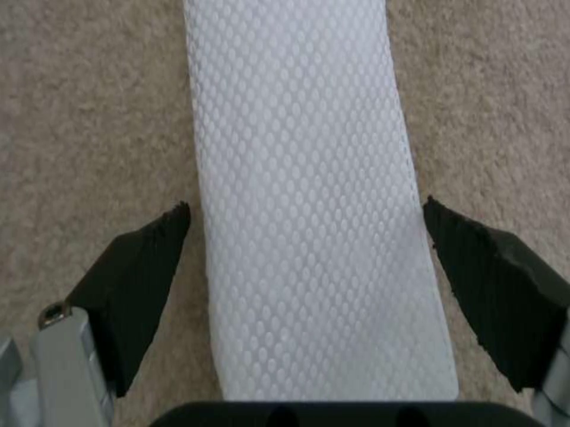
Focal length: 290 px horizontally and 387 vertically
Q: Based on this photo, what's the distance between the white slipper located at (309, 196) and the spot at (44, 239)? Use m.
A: Roughly 0.108 m in a straight line.
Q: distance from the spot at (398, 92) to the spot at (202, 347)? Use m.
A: I'd say 0.135 m.
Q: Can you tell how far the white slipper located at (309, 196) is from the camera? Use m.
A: 0.127 m or so.
